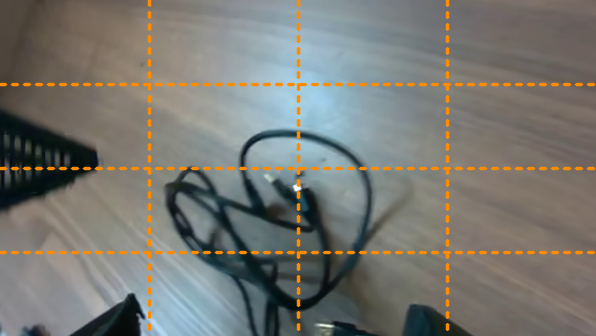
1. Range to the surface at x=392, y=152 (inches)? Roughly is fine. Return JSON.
{"answer_in": 14}
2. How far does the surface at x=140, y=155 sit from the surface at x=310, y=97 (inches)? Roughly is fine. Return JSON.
{"answer_in": 10}
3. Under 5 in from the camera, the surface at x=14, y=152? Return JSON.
{"answer": false}
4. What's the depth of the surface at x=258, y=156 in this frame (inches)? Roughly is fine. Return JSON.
{"answer_in": 16}
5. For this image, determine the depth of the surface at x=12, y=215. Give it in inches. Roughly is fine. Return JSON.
{"answer_in": 24}
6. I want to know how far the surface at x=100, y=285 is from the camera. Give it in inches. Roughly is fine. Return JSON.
{"answer_in": 19}
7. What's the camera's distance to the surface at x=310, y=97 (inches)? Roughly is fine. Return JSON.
{"answer_in": 16}
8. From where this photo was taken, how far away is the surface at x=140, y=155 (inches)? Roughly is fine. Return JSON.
{"answer_in": 20}
